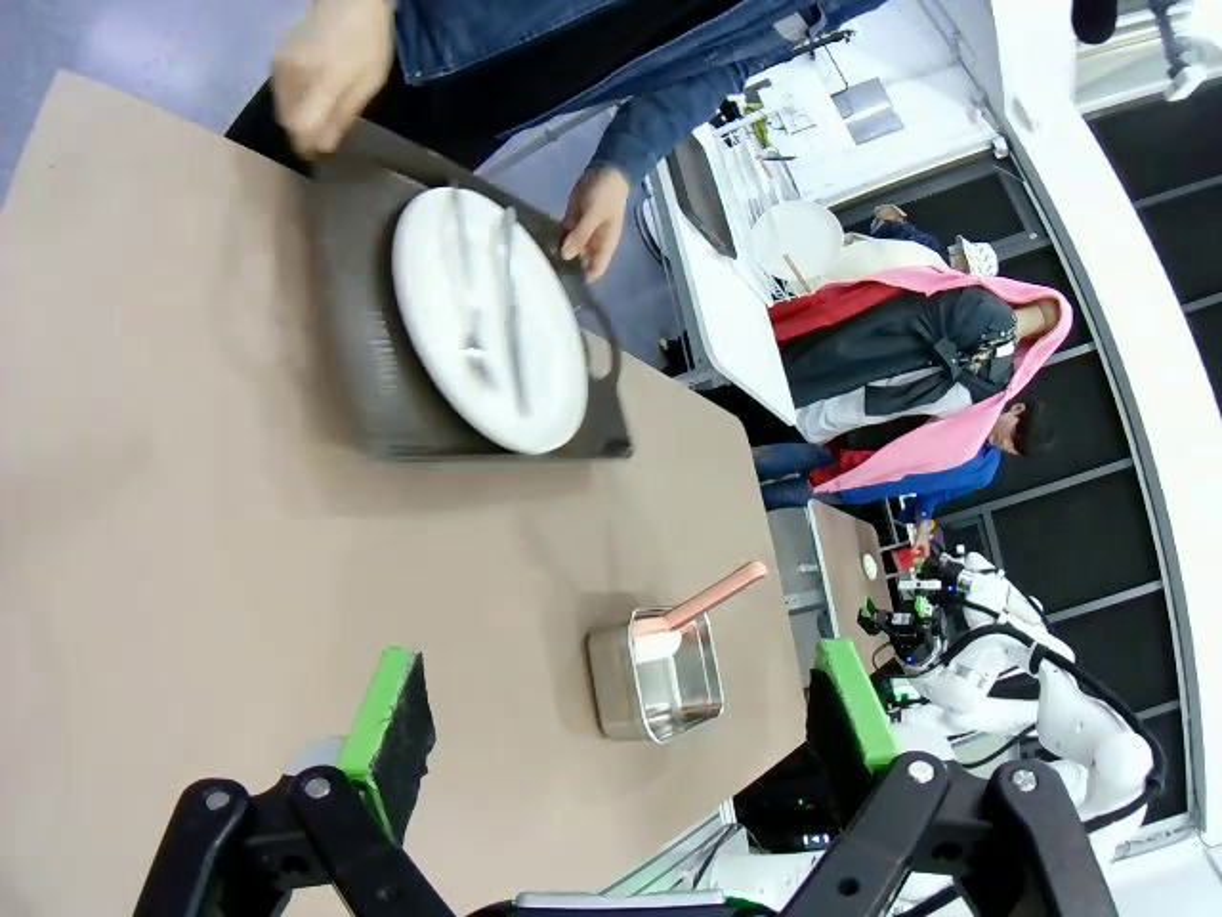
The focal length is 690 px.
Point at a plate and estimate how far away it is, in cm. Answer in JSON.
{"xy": [451, 297], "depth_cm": 54.9}
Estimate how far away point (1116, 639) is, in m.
3.604
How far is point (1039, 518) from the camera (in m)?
3.992
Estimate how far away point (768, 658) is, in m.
1.047
